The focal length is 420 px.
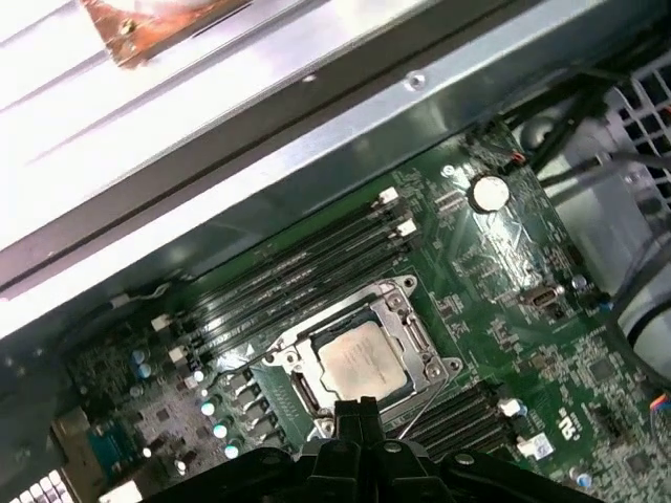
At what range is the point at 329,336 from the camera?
0.795 feet

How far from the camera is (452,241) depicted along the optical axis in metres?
0.24

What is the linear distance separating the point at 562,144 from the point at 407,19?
19.9 centimetres

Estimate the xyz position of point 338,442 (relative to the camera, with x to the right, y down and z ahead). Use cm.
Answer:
(0.1, 5.1, 11.2)

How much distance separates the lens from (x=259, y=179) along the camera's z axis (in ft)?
0.32

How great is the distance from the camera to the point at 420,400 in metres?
0.24

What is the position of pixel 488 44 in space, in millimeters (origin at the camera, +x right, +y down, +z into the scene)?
(36, -49, 96)

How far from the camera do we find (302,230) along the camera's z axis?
245 mm

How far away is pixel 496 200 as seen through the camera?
0.24m

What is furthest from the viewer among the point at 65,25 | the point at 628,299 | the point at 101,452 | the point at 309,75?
the point at 65,25

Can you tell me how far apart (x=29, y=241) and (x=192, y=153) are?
45mm

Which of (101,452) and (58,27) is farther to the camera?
(58,27)

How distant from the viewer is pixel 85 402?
0.766 ft

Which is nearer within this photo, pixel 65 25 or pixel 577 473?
pixel 577 473

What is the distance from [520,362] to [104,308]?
22.8 centimetres

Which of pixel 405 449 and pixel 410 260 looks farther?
pixel 410 260

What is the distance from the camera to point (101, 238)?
0.10m

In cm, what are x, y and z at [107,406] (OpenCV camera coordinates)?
(-13.5, 9.0, 24.6)

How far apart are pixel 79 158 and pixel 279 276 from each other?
0.16 metres

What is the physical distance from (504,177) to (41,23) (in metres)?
0.32

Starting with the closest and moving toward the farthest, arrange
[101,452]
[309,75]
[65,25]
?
[309,75]
[101,452]
[65,25]

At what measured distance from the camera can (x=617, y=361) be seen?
24.2 cm

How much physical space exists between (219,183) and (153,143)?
0.21 meters
